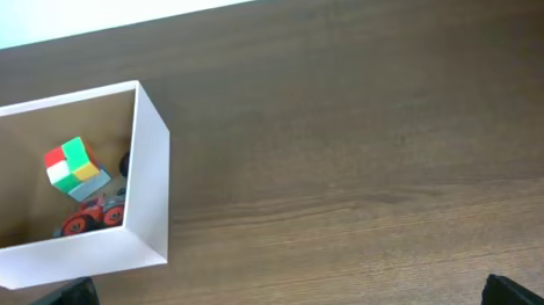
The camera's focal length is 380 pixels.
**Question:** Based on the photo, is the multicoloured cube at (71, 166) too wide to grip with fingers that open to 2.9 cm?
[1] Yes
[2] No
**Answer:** [1] Yes

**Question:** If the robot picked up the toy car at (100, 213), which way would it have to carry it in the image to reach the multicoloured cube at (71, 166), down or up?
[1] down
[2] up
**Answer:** [2] up

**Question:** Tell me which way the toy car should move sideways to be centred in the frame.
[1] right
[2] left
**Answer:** [1] right

